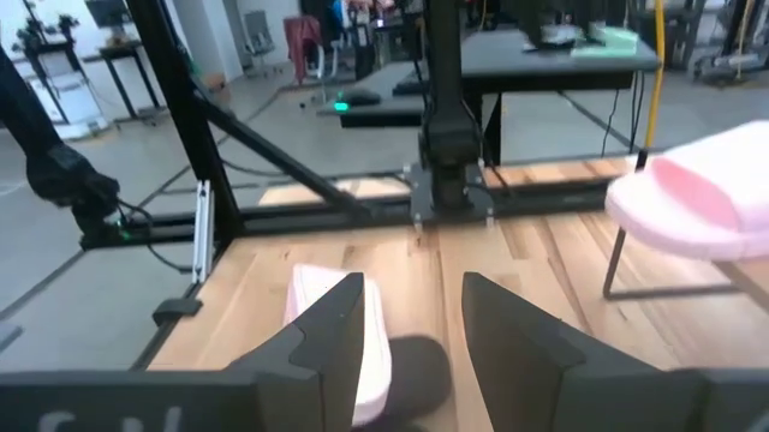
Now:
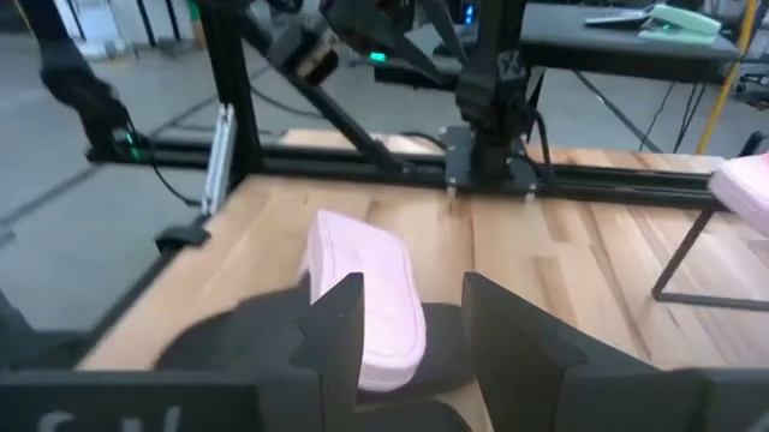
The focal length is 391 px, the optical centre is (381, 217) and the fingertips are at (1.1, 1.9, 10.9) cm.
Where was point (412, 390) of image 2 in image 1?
[390, 420]
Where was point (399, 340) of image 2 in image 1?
[367, 376]
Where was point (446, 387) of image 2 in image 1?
[420, 412]
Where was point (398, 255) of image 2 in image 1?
[370, 295]
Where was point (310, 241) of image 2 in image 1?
[289, 294]
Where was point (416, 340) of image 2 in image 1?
[384, 374]
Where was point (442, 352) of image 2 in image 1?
[413, 380]
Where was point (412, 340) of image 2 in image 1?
[379, 374]
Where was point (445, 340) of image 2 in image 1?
[415, 369]
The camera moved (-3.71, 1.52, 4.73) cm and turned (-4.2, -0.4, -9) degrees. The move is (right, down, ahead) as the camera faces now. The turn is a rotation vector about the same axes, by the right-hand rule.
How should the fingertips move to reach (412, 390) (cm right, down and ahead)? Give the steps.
In image 1: (390, 420)
Lens distortion: small
With the camera's turn undone = (390, 420) rotated by (4.2, 0.4, 9) degrees = (364, 384)
Shift in x = 364 - 412 = -48 px
Pixels from centre = 364 - 381 = -17 px
Depth = (focal length · move right - pixels from centre · move ahead) / shift = (391 · (-3.71) - (-17) · 4.73) / (-48) = (-1450.61 - (-80.41)) / (-48) = -1370.2 / (-48) = 28.5 cm
Right of the camera = (x - centre x) · depth / focal length = (412 - 381) · 28.5 / 391 = 2.3 cm
Down from the camera = (y - centre y) · depth / focal length = (390 - 217) · 28.5 / 391 = 12.6 cm
Offset = (right, down, depth) - fingertips = (2.3, 12.6, 28.5) - (1.1, 1.9, 10.9) = (1.2, 10.7, 17.6) cm
Between the fingers? no
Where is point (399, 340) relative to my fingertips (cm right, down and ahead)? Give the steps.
In image 1: (367, 376)
Lens distortion: small
With the camera's turn undone = (367, 376) rotated by (4.2, 0.4, 9) degrees = (348, 340)
Shift in x = 348 - 399 = -51 px
Pixels from centre = 348 - 381 = -33 px
Depth = (focal length · move right - pixels from centre · move ahead) / shift = (391 · (-3.71) - (-33) · 4.73) / (-51) = (-1450.61 - (-156.09)) / (-51) = -1294.52 / (-51) = 25.4 cm
Right of the camera = (x - centre x) · depth / focal length = (399 - 381) · 25.4 / 391 = 1.2 cm
Down from the camera = (y - centre y) · depth / focal length = (340 - 217) · 25.4 / 391 = 8.0 cm
Offset = (right, down, depth) - fingertips = (1.2, 8.0, 25.4) - (1.1, 1.9, 10.9) = (0.1, 6.1, 14.5) cm
Between the fingers? no
